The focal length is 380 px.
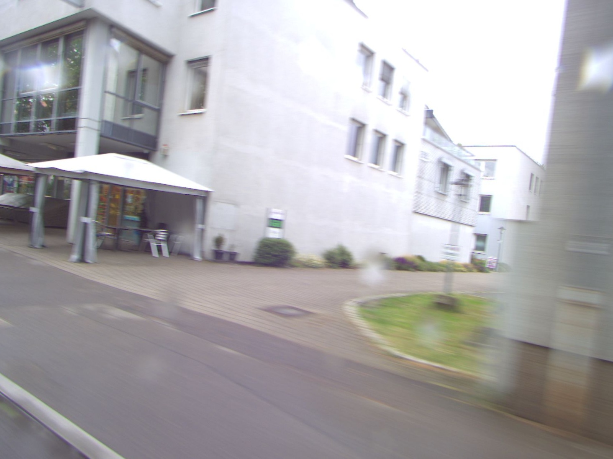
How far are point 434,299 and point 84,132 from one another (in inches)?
441

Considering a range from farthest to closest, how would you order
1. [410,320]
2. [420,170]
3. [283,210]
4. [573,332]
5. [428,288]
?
[420,170], [283,210], [428,288], [410,320], [573,332]

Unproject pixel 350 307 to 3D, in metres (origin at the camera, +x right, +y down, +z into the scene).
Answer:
(0.87, 1.47, 7.35)

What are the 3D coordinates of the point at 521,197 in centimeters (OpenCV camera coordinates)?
(2105, -294, 3717)

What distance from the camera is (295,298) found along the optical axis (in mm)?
7897

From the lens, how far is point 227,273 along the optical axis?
396 inches

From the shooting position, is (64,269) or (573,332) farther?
(64,269)

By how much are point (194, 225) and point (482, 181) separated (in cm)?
3111

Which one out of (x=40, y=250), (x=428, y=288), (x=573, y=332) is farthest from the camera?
(x=428, y=288)

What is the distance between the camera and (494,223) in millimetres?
34889

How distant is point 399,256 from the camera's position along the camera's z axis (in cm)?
1917

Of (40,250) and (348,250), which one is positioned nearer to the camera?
(40,250)

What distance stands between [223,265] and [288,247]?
2.44 meters

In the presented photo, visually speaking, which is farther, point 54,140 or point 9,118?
point 9,118

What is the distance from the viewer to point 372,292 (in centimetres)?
1032

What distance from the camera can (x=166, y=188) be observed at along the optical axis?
10.6 metres

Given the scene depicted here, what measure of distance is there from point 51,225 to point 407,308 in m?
15.4

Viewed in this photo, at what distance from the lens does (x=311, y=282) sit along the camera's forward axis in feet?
34.9

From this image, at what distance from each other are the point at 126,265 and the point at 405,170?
15502 mm

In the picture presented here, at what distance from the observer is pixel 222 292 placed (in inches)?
298

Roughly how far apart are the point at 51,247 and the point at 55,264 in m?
2.76

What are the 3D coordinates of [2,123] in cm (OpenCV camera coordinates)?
(-1132, -380, 1417)

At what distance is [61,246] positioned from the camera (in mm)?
10804
